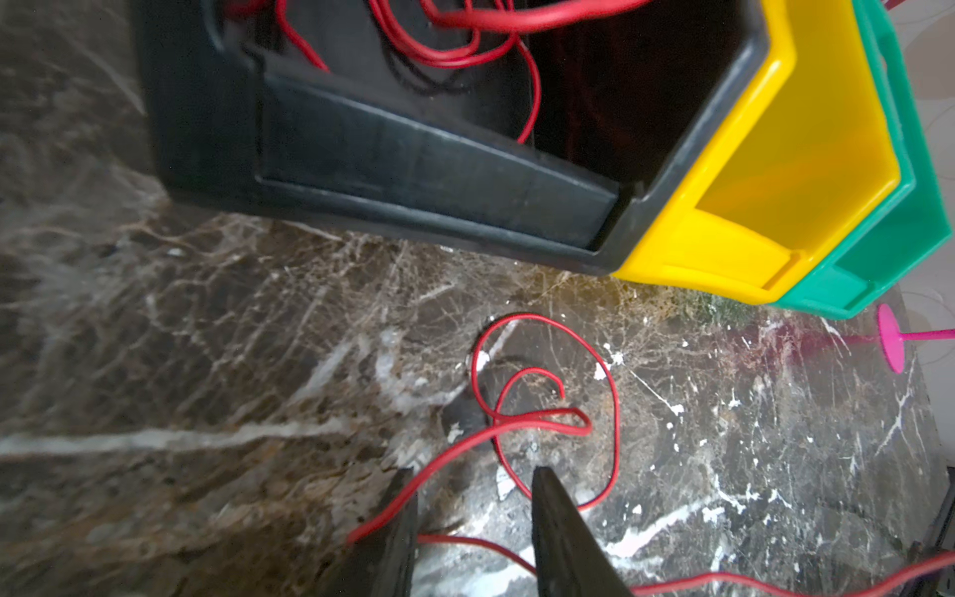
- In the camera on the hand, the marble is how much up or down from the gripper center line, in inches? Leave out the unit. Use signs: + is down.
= -1.5
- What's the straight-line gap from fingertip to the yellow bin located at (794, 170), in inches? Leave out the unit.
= 7.8
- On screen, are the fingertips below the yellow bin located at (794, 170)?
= yes
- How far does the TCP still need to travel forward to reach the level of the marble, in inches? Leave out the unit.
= 0.2
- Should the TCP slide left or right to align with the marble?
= left
